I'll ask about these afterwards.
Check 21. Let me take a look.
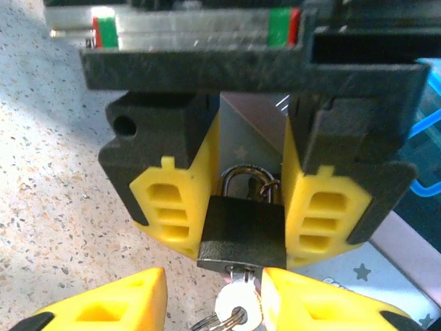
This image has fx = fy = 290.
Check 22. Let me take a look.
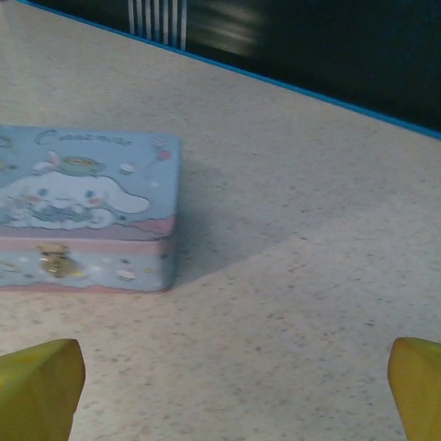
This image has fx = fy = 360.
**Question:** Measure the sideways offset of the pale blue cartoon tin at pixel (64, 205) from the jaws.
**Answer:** 12.4cm left.

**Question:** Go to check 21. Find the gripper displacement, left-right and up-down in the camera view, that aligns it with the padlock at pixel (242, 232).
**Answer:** 1.0cm right / 1.0cm up.

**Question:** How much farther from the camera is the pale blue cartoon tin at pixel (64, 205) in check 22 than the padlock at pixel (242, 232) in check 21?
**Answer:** 16.3cm.

